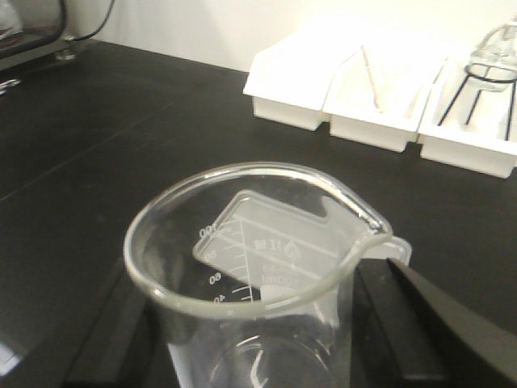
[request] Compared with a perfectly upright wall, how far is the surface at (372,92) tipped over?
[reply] 10°.
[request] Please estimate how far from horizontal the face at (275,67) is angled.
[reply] 82°.
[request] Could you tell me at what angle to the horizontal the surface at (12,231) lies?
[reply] 0°.
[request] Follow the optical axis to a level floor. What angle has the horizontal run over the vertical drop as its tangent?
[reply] 53°.
